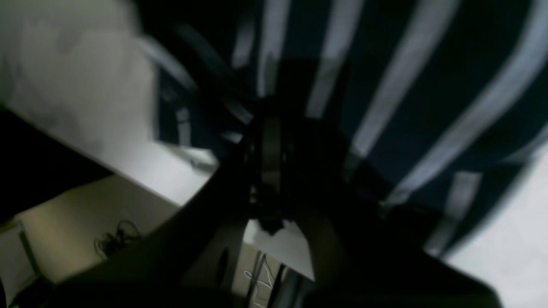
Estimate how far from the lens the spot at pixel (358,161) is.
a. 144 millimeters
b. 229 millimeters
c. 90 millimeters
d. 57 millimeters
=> a.
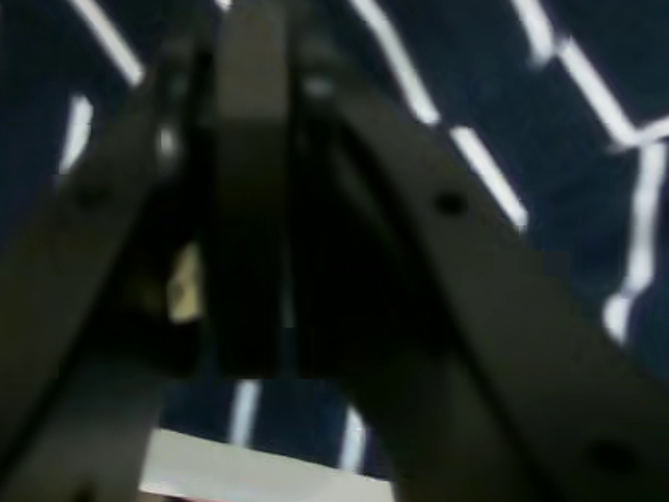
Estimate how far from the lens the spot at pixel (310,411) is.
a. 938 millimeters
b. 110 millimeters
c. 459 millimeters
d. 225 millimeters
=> d.
